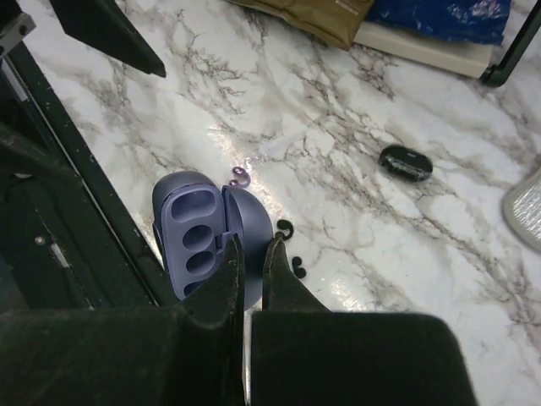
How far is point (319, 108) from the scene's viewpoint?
454 mm

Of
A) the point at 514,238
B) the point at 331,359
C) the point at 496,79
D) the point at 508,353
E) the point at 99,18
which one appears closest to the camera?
the point at 331,359

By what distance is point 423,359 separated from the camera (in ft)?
0.100

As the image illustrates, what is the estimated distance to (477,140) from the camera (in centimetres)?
44.0

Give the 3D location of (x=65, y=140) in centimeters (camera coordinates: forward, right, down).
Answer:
(45.1, -28.4, -8.8)

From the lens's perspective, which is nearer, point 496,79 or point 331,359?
point 331,359

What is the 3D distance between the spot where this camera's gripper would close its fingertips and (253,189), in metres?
0.283

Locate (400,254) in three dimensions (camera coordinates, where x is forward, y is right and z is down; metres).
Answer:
(0.407, 0.157, 0.061)

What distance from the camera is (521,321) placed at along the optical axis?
1.267 ft

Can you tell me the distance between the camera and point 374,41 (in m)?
0.456

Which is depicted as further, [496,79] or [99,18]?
[496,79]

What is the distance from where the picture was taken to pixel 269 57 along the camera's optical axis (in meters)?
0.473

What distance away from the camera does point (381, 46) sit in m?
0.457

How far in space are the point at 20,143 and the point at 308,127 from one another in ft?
1.127

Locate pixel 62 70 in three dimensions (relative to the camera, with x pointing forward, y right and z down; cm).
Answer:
(47.4, -30.3, -19.4)

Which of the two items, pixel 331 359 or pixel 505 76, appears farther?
pixel 505 76

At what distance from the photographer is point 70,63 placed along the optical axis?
47.6cm

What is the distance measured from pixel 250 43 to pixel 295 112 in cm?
12.7

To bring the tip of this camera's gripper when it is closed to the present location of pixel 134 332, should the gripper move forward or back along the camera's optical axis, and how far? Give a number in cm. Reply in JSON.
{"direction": "back", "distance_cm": 11.7}

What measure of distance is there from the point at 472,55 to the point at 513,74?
0.285 ft

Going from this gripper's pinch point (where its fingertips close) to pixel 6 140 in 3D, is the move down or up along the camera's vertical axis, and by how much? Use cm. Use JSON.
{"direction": "up", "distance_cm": 5.0}

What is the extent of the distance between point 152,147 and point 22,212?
18.4cm

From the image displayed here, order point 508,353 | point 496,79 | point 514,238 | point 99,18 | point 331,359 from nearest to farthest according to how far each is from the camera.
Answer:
point 331,359
point 99,18
point 508,353
point 514,238
point 496,79

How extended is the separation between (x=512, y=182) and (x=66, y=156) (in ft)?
1.946

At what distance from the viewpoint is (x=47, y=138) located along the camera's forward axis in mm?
453

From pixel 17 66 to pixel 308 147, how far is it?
44.0 cm

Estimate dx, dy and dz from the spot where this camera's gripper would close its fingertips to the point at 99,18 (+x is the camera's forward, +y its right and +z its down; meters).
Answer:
(0.045, -0.096, -0.130)
